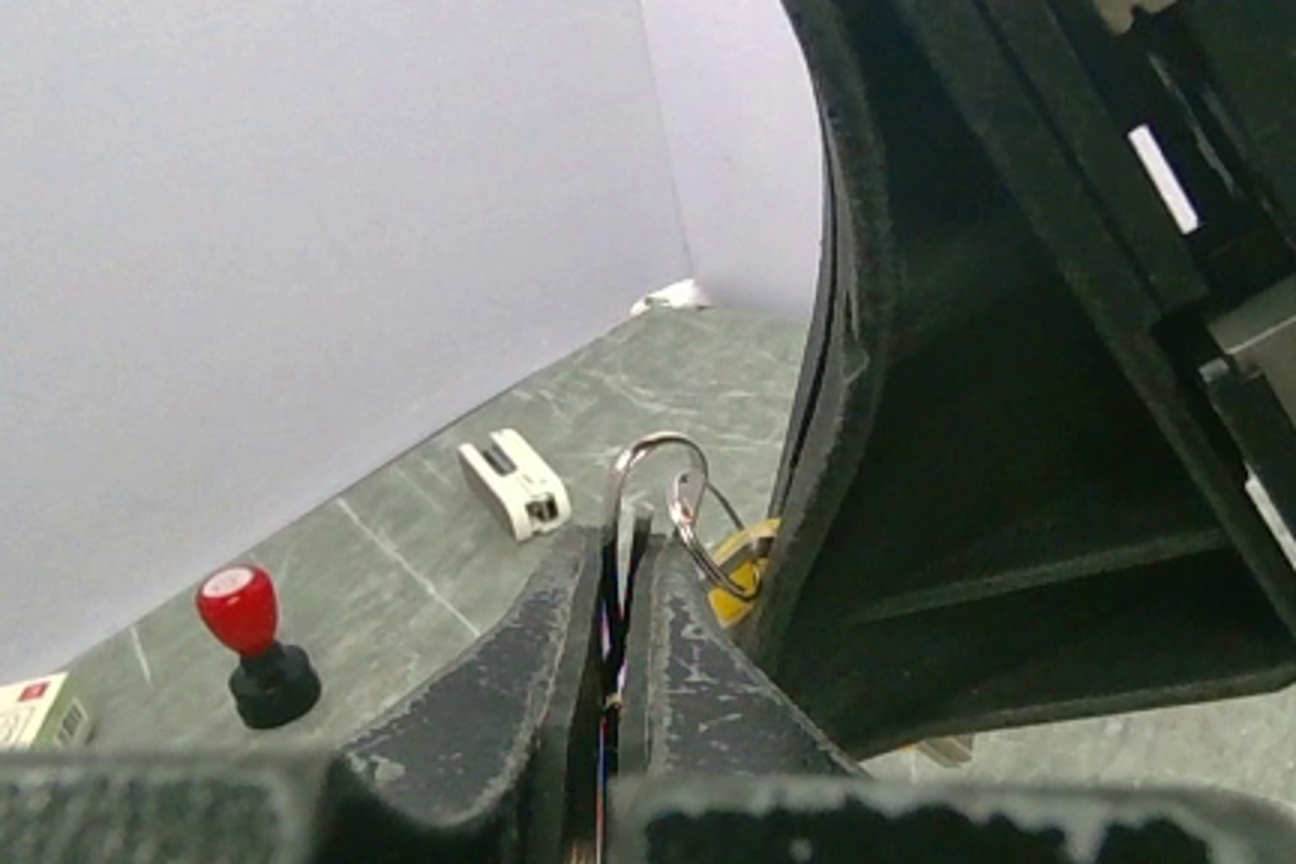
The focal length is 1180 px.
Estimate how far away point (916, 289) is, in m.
0.116
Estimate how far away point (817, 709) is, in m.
0.158
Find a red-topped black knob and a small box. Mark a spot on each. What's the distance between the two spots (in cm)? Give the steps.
Red-topped black knob: pixel (277, 688), depth ≈ 56.8 cm
Small box: pixel (37, 715), depth ≈ 55.3 cm
Difference in the image plane ≈ 11.0 cm
Depth difference = 56.8 - 55.3 = 1.5 cm
Distance = √(difference in the image plane² + depth difference²) = √(11.0² + 1.5²) = 11.1 cm
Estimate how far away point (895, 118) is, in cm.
10.4
